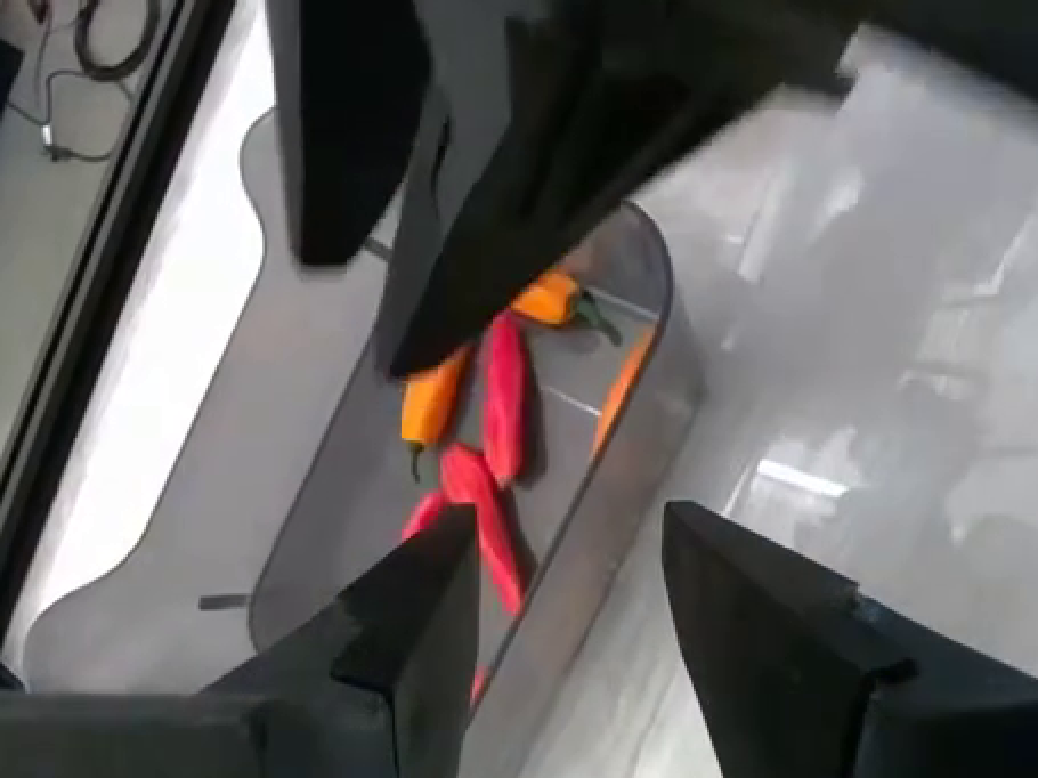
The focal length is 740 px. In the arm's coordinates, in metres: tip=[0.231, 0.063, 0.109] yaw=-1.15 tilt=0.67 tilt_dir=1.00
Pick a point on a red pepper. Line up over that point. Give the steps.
Red pepper: at (489, 434)
Where the gripper would land: (697, 555)
Offset right in the image ≈ -0.064 m
Offset up in the image ≈ 0.040 m
Image right, in the arm's axes = (cos(yaw), sin(yaw)) = (cos(-1.15), sin(-1.15)) = (0.408, -0.913)
Image up, in the arm's axes = (-sin(yaw), cos(yaw)) = (0.913, 0.408)
Move = offset right × image right + offset up × image up = -0.064 × (0.408, -0.913) + 0.040 × (0.913, 0.408) = (0.010, 0.075) m
New position = tip + move = (0.231, 0.063) + (0.010, 0.075) = (0.241, 0.138) m
Length of the move = √(0.010² + 0.075²) = 0.076 m
Lined up before moving (within 0.02 m)? 0.076 ≥ 0.02, so no
